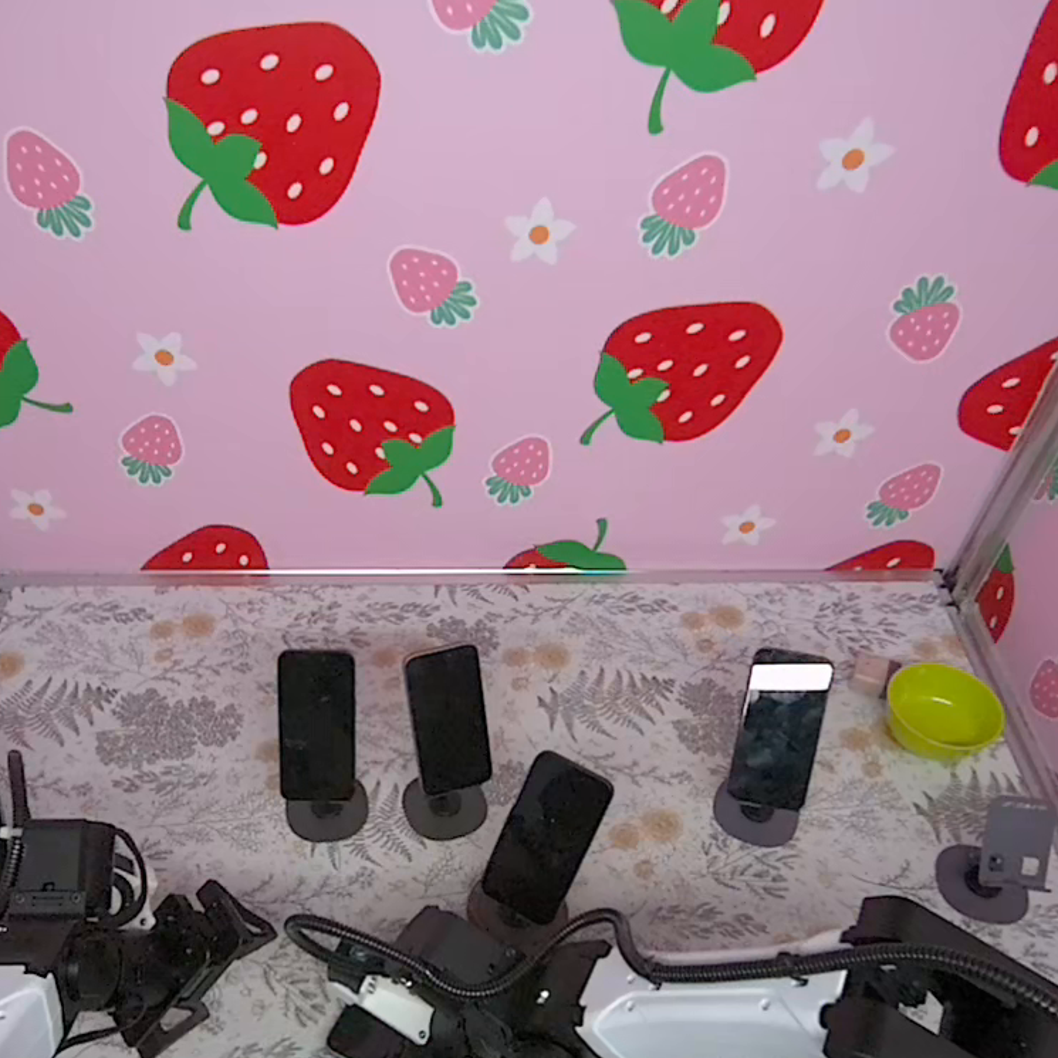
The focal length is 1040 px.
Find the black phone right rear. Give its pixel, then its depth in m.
(784, 702), 0.959 m
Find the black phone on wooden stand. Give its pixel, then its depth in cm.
(537, 852), 101.6 cm
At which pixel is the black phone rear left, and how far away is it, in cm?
(318, 710), 95.2 cm
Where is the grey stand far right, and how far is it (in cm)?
(1016, 855), 92.6 cm
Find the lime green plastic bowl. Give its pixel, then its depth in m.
(940, 710), 1.104 m
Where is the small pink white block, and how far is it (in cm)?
(869, 671), 112.0 cm
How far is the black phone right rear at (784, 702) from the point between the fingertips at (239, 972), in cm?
54.4
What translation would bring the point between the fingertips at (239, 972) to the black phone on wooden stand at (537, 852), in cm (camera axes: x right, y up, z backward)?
26.4, 7.1, -16.2
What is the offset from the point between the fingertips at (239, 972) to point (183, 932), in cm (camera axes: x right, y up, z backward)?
-2.5, 5.5, 8.9
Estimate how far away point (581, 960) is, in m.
0.669
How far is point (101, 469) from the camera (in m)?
1.151
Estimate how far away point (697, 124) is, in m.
0.882
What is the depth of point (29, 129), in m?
0.882
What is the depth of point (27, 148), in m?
0.894
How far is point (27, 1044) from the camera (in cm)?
56.3
